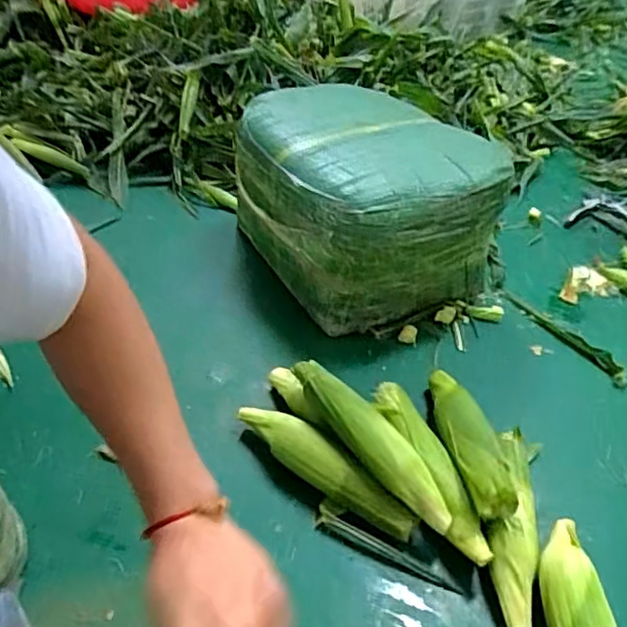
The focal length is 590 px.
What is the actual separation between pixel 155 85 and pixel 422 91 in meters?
0.605

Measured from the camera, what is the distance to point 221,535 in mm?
427

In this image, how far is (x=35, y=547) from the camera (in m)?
0.653

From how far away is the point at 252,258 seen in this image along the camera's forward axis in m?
1.087

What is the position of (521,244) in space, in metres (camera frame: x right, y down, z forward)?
(0.413, -0.138, 1.179)

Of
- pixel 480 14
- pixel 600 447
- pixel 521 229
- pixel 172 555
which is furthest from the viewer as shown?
pixel 480 14

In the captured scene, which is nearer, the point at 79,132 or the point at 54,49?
the point at 79,132

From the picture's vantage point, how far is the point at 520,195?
4.331 ft

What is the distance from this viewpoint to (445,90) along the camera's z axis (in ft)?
4.804

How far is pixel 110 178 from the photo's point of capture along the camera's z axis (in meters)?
1.252

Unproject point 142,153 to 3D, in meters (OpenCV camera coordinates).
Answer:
(-0.374, -0.351, 1.298)

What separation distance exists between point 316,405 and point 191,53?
102.3cm

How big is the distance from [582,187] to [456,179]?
68.5 cm

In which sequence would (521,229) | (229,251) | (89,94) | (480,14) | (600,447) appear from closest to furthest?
(600,447)
(229,251)
(521,229)
(89,94)
(480,14)

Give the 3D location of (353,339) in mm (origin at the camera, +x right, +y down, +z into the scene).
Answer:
(62, 41, 929)

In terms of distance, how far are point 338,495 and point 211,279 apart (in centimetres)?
53.4

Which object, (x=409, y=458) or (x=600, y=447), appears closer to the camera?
(x=409, y=458)

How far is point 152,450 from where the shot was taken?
42.5cm

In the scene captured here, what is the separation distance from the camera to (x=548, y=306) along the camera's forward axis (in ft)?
3.308

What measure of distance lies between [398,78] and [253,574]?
4.058ft

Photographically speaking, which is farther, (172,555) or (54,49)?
(54,49)

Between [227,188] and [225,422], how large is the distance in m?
0.637

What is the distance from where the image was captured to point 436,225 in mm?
836
